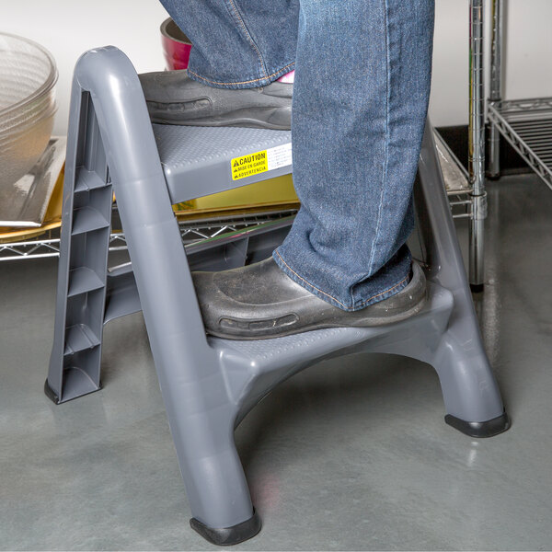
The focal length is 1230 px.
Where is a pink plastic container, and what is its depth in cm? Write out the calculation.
Pixel: (175, 45)
Edge pixels: (168, 17), (180, 68)
Size in pixels = sqrt((180 - 168)**2 + (68 - 17)**2) = 52 px
Physical size ~ 9.1 cm
Distance = focal length * physical size / size in pixels = 1230 * 9.1 / 52 = 215.2 cm
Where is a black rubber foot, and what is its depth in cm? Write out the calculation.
Pixel: (228, 532)
Edge pixels: (194, 530), (259, 529)
Size in pixels = sqrt((259 - 194)**2 + (530 - 529)**2) = 65 px
Physical size ~ 8.0 cm
Distance = focal length * physical size / size in pixels = 1230 * 8.0 / 65 = 151.4 cm
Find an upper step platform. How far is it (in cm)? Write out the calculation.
Pixel: (219, 157)
Edge pixels: (162, 161), (291, 154)
Size in pixels = sqrt((291 - 162)**2 + (161 - 154)**2) = 129 px
Physical size ~ 15.7 cm
Distance = focal length * physical size / size in pixels = 1230 * 15.7 / 129 = 149.7 cm
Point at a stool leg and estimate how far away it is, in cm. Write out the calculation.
Pixel: (171, 304)
Edge pixels: (101, 51), (230, 544)
Size in pixels = sqrt((230 - 101)**2 + (544 - 51)**2) = 510 px
Physical size ~ 60.1 cm
Distance = focal length * physical size / size in pixels = 1230 * 60.1 / 510 = 144.9 cm
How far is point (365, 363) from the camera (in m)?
1.881
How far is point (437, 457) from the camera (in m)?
1.634
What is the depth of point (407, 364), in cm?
186.5
